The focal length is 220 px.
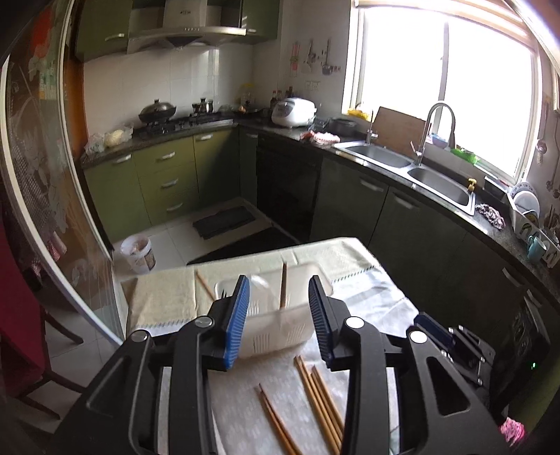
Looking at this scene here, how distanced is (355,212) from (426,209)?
0.386 meters

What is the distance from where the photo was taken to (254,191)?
1.772 metres

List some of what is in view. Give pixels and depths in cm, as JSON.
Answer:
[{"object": "white bucket", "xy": [138, 253], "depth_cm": 117.9}, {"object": "cloth-covered table", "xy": [370, 298], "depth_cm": 43.3}, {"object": "white slotted utensil basket", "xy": [280, 329], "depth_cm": 26.7}, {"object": "double sink", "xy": [413, 168], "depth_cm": 96.5}]

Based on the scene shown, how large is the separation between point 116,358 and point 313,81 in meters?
1.959

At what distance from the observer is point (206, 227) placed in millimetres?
1726

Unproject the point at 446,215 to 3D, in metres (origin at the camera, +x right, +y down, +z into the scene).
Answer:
(0.667, -0.055, 0.663)

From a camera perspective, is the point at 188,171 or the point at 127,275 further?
the point at 188,171

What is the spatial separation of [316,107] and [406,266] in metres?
1.414

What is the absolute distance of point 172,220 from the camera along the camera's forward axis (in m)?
1.681

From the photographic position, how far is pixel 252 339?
0.266 meters

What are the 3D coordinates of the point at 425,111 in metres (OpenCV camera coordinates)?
(0.988, -0.796, 1.031)

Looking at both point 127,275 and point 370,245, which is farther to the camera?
point 127,275

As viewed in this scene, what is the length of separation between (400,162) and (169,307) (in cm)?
129.7

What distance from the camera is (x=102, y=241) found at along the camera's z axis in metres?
1.198

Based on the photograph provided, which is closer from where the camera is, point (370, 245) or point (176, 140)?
point (370, 245)

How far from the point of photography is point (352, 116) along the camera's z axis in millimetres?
1386

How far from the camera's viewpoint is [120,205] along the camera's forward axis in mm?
1292

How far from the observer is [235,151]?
67.14 inches
